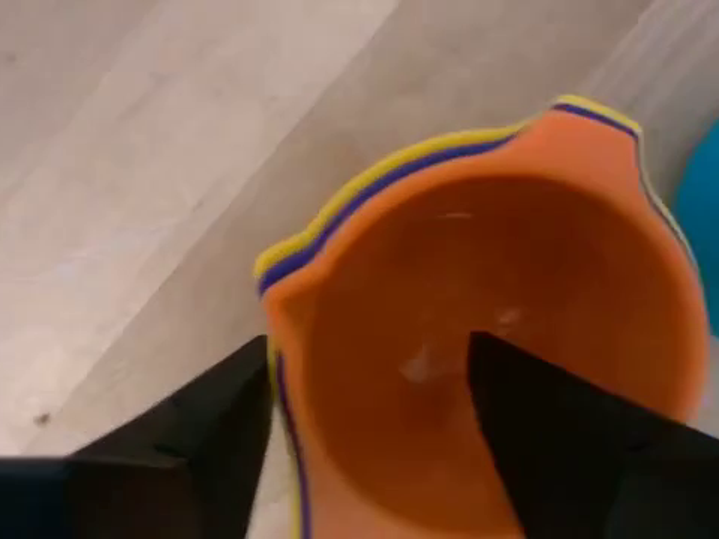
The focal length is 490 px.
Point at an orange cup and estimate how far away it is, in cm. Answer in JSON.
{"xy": [514, 241], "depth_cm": 11.4}
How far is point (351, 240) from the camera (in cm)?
7.7
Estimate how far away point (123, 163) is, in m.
0.130
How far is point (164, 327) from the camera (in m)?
0.138
